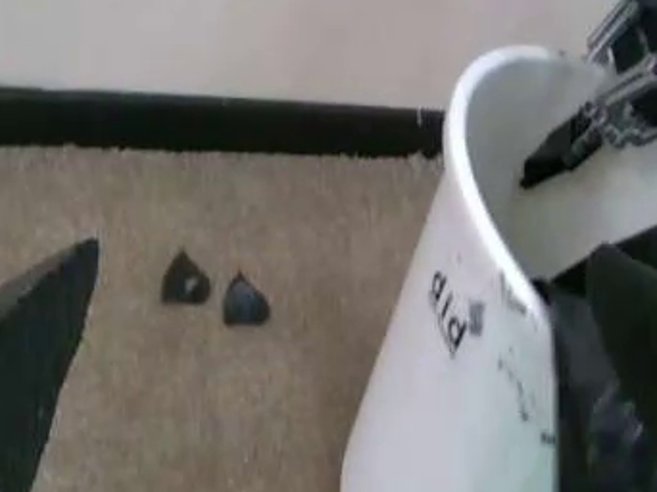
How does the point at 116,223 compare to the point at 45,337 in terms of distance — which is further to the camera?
the point at 116,223

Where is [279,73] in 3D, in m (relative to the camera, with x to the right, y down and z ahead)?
(-0.053, -0.136, 0.661)

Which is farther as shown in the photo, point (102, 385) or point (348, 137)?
point (348, 137)

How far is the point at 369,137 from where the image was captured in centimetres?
74.9

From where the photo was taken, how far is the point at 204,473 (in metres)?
0.49

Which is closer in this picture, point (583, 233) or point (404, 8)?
point (583, 233)

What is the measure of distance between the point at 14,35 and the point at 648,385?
1.875ft

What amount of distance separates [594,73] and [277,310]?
31.4cm

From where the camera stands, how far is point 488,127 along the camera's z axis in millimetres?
429

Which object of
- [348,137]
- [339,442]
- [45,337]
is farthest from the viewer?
[348,137]

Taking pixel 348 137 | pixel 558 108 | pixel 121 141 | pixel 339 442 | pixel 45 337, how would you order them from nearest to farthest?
pixel 45 337
pixel 558 108
pixel 339 442
pixel 121 141
pixel 348 137

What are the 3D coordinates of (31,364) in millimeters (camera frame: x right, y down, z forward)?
(-49, 15, 100)

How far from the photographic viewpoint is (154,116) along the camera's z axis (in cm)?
63.3

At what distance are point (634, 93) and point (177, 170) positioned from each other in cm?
42.9

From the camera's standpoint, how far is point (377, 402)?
43.9 cm

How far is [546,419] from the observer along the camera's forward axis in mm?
304

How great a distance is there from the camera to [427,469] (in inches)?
14.90

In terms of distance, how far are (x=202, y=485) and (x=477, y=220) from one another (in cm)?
28.6

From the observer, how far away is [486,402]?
0.33 metres

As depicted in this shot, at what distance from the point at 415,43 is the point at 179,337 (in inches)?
14.03

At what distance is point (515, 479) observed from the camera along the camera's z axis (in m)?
0.33

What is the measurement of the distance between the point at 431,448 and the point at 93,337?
30.2cm

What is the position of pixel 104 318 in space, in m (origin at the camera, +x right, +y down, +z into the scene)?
(-0.197, 0.048, 0.533)
